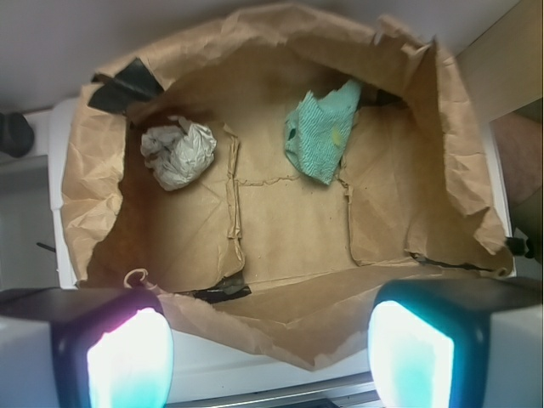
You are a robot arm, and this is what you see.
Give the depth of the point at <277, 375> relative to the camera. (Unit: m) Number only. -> 0.243
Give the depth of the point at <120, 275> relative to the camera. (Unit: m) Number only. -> 0.153
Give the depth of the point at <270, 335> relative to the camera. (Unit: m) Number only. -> 0.129
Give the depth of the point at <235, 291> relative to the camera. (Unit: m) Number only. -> 0.243
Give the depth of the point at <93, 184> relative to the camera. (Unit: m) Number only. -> 0.147
